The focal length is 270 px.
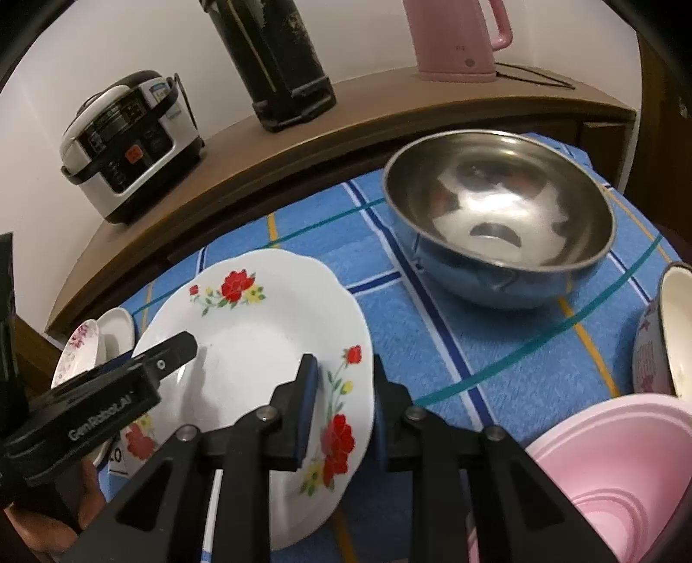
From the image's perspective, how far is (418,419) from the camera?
0.235ft

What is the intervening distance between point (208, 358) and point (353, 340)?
103 millimetres

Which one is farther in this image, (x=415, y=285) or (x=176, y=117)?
(x=176, y=117)

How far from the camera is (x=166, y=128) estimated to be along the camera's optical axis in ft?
0.831

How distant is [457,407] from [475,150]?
15.5cm

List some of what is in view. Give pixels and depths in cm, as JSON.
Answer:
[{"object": "red-flowered plate", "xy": [259, 329], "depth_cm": 15.3}]

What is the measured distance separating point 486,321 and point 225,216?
272 mm

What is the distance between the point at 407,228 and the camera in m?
0.106

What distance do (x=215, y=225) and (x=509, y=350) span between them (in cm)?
29.8

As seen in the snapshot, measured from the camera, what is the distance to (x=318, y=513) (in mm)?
70

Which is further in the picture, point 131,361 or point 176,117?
point 176,117

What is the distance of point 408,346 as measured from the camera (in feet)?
0.447

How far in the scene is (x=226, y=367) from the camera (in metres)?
0.148

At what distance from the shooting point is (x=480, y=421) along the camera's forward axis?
102mm

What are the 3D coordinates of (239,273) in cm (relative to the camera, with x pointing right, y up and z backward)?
(-6.4, 1.5, -16.5)

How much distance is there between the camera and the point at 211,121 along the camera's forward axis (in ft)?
1.544

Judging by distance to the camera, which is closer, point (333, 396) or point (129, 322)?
point (333, 396)

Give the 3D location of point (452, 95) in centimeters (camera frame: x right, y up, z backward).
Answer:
(14.4, 25.1, -23.7)
